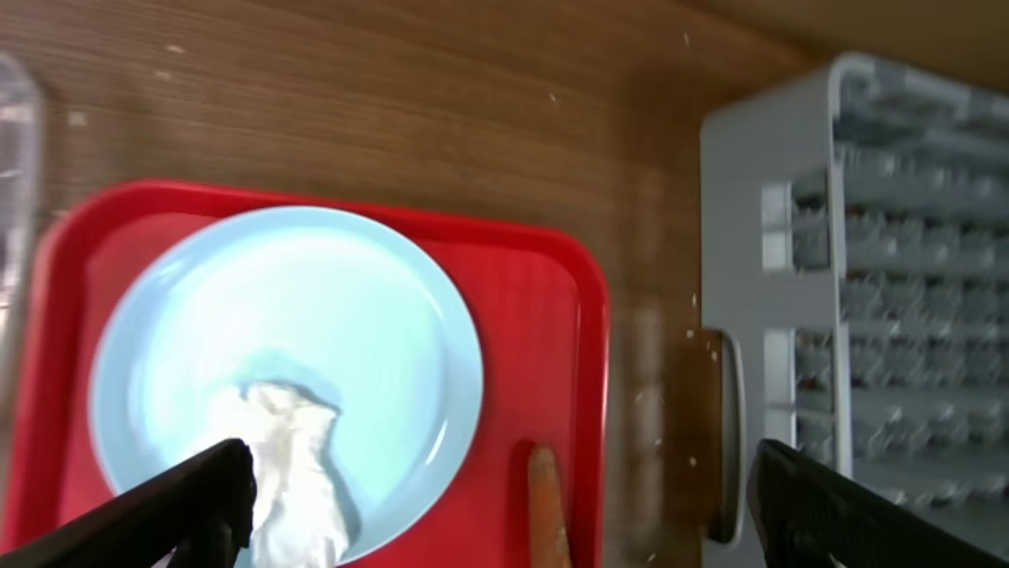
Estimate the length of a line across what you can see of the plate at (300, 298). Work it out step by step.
Physical size: about 18.7 cm
Edge pixels: (113, 316), (474, 427)
Apparent size = sqrt((474 - 113)^2 + (427 - 316)^2) = 378 px
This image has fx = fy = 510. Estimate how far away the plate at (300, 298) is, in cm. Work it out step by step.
Distance from the camera = focal length * physical size / apparent size = 510 * 18.7 / 378 = 25.2 cm
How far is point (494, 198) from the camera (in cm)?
32.8
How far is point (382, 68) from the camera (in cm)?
30.8
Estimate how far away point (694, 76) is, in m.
0.394
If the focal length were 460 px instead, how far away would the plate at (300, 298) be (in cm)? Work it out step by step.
Distance from the camera = focal length * physical size / apparent size = 460 * 18.7 / 378 = 22.8 cm
